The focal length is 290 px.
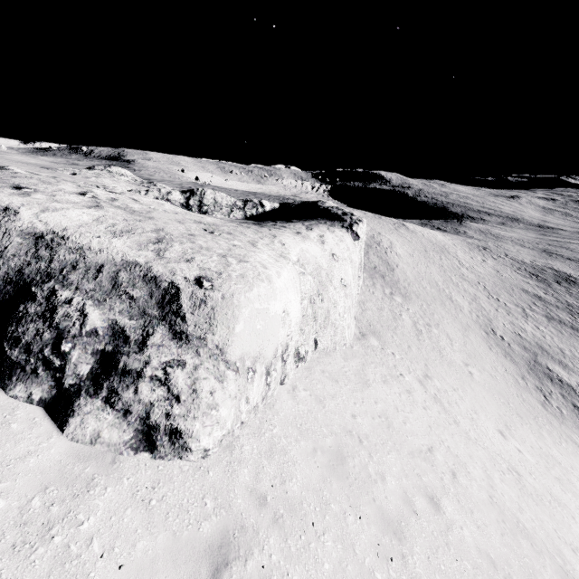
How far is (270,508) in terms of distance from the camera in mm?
5625

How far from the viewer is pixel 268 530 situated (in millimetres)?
5223

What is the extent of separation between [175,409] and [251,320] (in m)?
2.61

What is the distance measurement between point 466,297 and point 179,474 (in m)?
42.5

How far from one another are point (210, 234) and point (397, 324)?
2095cm

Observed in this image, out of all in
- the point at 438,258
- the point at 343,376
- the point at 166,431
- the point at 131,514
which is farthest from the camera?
the point at 438,258

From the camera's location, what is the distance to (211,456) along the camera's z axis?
6043 mm

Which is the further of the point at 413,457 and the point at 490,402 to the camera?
the point at 490,402

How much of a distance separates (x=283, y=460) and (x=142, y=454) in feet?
10.4

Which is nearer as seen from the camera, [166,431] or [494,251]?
[166,431]

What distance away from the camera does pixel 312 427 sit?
8.55 m

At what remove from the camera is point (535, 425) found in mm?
21766

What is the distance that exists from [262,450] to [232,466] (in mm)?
986

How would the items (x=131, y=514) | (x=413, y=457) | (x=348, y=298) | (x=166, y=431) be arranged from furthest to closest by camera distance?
(x=348, y=298), (x=413, y=457), (x=166, y=431), (x=131, y=514)

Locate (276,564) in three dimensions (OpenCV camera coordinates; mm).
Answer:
(-217, 4546, 4793)

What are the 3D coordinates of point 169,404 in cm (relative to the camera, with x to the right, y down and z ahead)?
(-239, 230, 577)

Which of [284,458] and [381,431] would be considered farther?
[381,431]

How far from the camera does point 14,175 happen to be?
29.5ft

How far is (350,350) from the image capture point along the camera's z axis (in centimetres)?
1659

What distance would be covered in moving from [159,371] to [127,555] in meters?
2.83

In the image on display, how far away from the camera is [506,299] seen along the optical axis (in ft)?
140

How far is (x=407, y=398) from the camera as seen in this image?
1457 centimetres

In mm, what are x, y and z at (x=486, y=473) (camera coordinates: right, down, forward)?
(7832, 7328, 11523)
